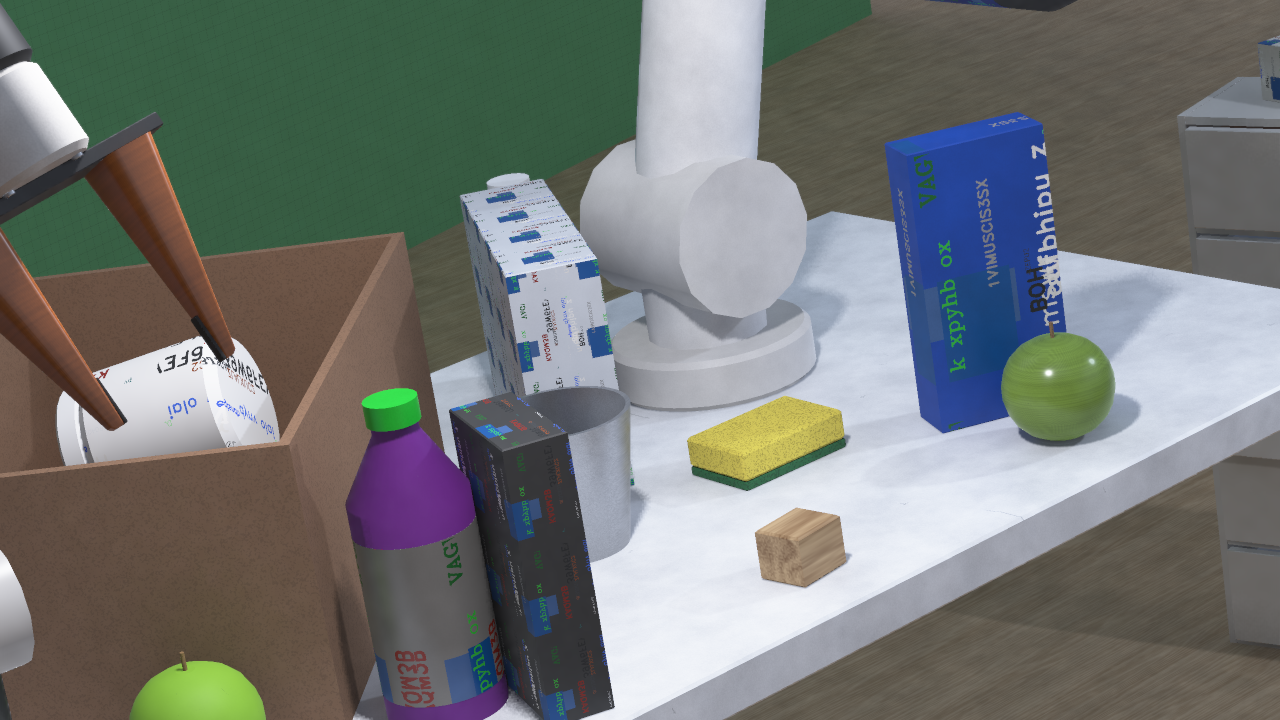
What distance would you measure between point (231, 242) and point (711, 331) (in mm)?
3420

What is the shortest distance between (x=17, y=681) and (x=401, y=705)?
0.703ft

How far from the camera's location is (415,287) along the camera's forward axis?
557.1 cm

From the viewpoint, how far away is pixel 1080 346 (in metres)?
1.916

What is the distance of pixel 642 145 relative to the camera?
82.31 inches

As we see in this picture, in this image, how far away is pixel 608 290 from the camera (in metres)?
5.376

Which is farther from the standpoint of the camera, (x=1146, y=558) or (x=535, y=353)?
(x=1146, y=558)

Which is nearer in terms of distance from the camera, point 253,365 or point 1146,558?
point 253,365

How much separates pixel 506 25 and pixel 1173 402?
4125 mm

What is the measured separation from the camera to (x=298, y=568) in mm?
1662

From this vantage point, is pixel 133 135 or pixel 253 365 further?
pixel 253 365

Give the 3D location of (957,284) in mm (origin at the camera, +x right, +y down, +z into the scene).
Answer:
(201, -48, 1955)

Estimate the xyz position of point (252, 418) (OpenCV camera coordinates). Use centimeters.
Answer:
(-21.7, 3.3, 173.0)

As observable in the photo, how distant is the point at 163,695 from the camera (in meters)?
1.623

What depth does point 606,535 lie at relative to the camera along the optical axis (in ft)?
6.121

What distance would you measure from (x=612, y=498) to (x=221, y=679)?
31.8 centimetres

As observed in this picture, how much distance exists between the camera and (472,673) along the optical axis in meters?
1.671
